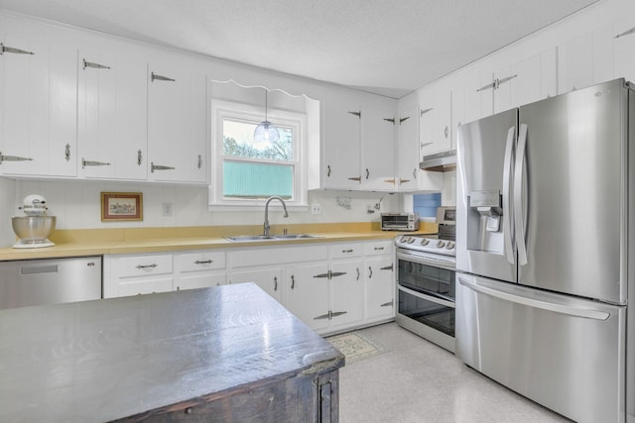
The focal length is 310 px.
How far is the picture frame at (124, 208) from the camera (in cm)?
259.0
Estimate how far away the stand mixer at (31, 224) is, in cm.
205.7
